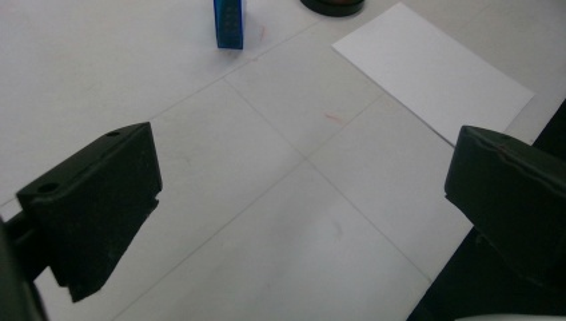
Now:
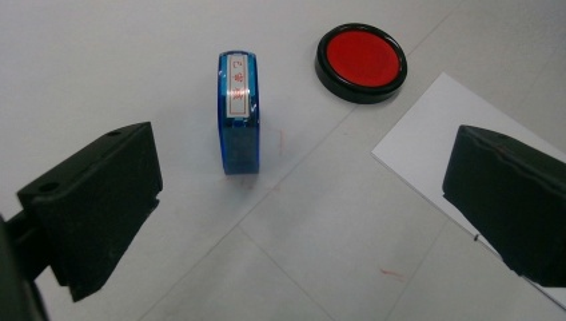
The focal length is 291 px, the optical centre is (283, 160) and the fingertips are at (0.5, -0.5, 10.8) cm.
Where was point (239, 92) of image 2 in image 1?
out of view
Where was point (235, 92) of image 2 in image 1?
out of view
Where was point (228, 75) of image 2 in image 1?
out of view
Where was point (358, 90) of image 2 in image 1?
[328, 3]
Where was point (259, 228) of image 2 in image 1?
[238, 80]
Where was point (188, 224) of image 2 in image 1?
[186, 73]
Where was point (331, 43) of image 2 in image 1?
out of view
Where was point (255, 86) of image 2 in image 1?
out of view
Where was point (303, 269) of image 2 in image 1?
[268, 107]
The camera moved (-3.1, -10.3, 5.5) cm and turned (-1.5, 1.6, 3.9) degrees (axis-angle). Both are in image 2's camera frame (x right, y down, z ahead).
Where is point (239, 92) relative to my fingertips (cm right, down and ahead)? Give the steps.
Match in image 1: out of view, so can't triangulate
Depth ~ 13.5 cm
Right of the camera = (x - centre x) * depth / focal length = (239 - 283) * 13.5 / 291 = -2.0 cm
Down from the camera = (y - centre y) * depth / focal length = (92 - 160) * 13.5 / 291 = -3.2 cm
Offset = (right, down, depth) - fingertips = (-2.0, -3.2, 13.5) - (0.5, -0.5, 10.8) = (-2.5, -2.7, 2.7) cm
Between the fingers? no
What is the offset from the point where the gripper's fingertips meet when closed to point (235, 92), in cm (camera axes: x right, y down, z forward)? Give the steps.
Match in image 1: out of view, so can't triangulate
Depth ~ 13.5 cm
Right of the camera = (x - centre x) * depth / focal length = (235 - 283) * 13.5 / 291 = -2.2 cm
Down from the camera = (y - centre y) * depth / focal length = (92 - 160) * 13.5 / 291 = -3.2 cm
Offset = (right, down, depth) - fingertips = (-2.2, -3.2, 13.5) - (0.5, -0.5, 10.8) = (-2.7, -2.7, 2.7) cm
Between the fingers? no
